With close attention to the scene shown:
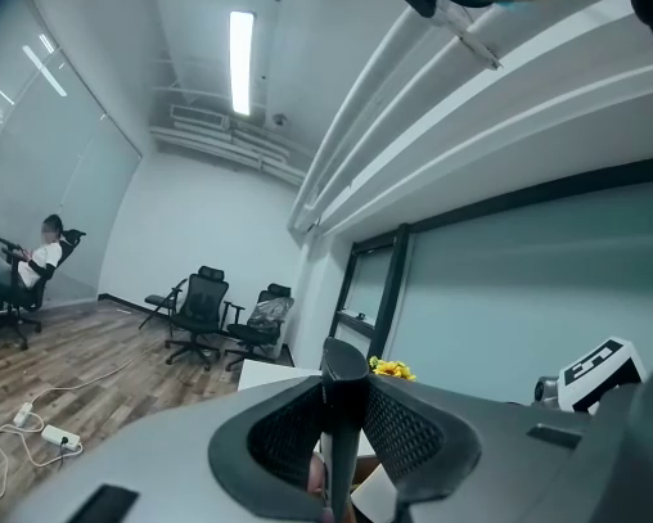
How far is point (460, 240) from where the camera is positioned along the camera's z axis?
3.328 ft

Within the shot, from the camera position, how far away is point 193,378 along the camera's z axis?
1.48 meters

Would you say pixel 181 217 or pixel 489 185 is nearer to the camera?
pixel 489 185

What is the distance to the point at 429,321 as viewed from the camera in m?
1.06

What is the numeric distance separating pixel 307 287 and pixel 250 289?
953mm

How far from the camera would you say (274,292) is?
8.888 ft

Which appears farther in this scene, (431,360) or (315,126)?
(315,126)

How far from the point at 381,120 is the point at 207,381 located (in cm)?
245.2

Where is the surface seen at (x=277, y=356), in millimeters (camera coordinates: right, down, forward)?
(-746, 1386, 2631)

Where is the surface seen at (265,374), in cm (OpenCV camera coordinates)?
(-22.6, 40.2, 62.0)

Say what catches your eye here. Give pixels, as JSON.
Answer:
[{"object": "black remote control", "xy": [345, 416]}]

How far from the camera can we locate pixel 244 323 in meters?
2.93

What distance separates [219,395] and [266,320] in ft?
3.66

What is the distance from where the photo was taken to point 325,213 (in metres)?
2.57

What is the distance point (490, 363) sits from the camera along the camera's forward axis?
635 mm

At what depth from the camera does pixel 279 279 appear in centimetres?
315.6

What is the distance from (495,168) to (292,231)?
2.95 metres

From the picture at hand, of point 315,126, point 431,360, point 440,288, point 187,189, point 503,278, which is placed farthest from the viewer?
point 187,189
